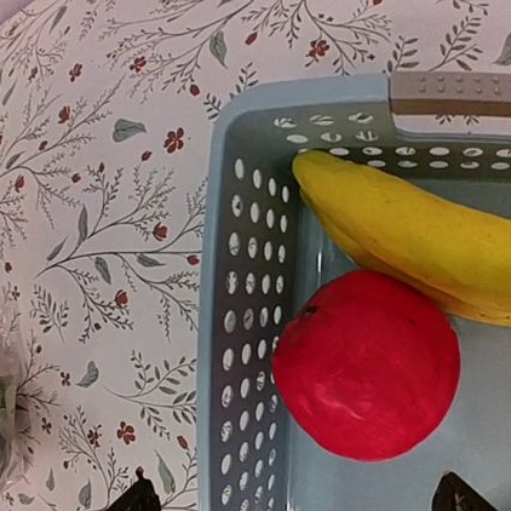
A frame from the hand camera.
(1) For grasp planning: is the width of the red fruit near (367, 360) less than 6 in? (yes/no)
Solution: yes
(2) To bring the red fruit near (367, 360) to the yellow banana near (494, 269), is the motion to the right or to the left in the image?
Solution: right
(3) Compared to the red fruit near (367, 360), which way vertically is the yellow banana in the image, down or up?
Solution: up
